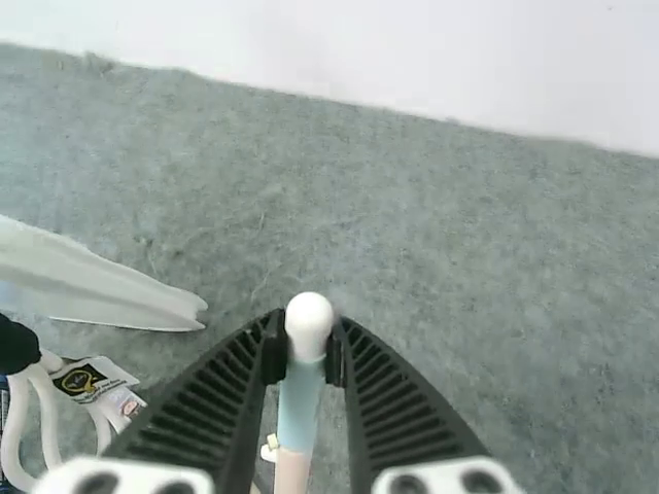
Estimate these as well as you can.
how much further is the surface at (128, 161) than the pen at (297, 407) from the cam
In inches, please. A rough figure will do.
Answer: My estimate is 12 inches.
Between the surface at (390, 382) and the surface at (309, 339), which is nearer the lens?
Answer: Looks like the surface at (390, 382).
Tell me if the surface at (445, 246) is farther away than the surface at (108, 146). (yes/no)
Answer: no
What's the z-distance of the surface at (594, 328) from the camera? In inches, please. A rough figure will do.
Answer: Looks like 13 inches.
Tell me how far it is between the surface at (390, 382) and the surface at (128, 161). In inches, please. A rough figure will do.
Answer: Looks like 16 inches.
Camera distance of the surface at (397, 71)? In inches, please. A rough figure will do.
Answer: I'd say 18 inches.
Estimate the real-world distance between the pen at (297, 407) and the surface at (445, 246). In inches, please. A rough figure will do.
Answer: I'd say 10 inches.
